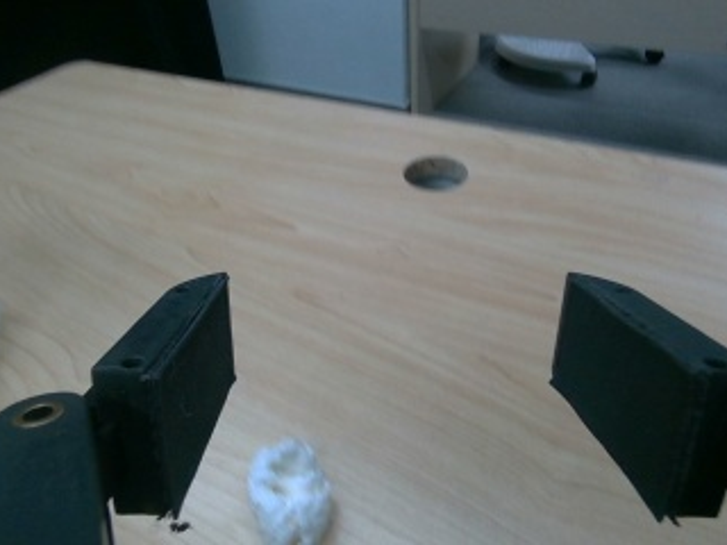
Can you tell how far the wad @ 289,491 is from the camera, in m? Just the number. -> 0.191
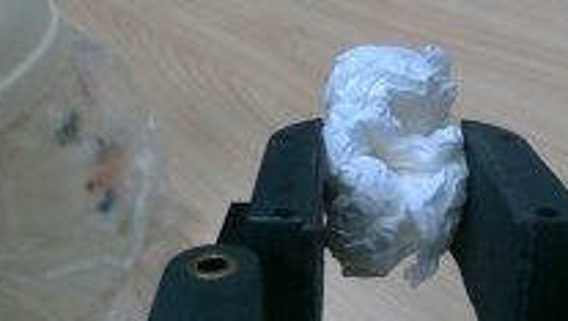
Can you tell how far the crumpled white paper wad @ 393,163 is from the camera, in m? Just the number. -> 0.097
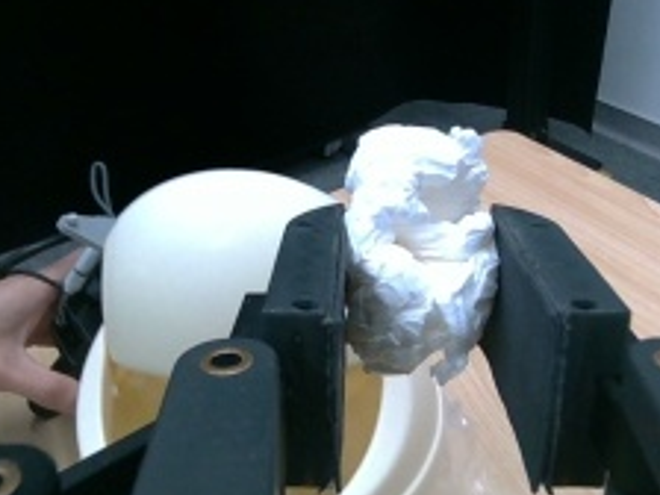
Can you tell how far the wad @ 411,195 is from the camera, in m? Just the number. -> 0.097
